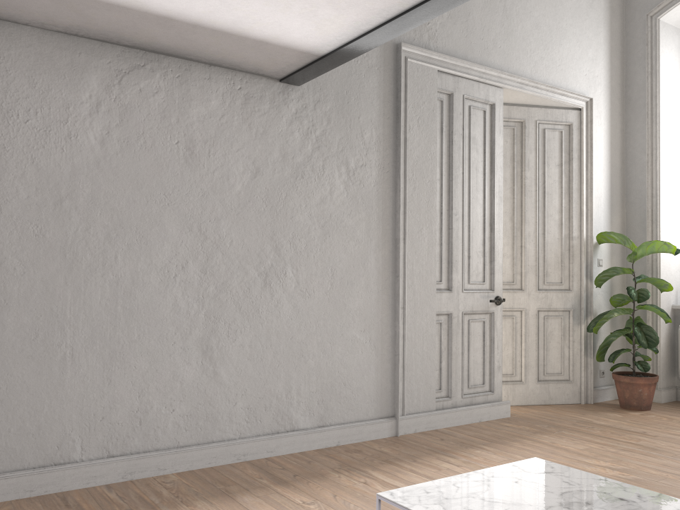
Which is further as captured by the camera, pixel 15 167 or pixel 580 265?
pixel 580 265

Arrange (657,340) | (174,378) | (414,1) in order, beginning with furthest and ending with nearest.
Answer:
(657,340)
(174,378)
(414,1)

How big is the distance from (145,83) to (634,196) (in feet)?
16.0

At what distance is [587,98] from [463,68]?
1.63m

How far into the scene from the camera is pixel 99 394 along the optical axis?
3.47 metres

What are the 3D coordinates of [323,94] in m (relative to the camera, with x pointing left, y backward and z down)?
(0.11, -4.36, -1.11)

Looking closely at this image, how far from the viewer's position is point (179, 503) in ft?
10.4

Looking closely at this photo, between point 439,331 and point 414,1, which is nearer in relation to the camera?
point 414,1

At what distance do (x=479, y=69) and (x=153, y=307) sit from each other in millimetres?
3279

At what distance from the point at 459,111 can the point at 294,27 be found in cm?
218

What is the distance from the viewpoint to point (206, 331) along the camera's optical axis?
12.6 ft

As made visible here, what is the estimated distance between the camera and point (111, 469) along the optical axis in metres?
3.47

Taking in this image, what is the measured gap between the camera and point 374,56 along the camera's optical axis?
4621mm

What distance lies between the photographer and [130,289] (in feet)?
11.8

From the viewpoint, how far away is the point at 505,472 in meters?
2.41

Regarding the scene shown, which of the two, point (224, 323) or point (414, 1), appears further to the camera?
point (224, 323)

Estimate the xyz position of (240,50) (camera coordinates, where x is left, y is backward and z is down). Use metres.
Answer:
(0.57, -3.64, -1.18)

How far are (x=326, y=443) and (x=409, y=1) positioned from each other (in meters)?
2.82

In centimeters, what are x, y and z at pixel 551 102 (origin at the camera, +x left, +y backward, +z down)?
(-197, -586, -142)

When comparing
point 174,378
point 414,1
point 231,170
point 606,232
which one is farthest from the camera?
point 606,232

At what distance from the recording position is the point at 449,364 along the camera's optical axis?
4.99 meters

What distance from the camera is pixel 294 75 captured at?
13.2 ft

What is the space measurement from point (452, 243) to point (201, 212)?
2122 mm
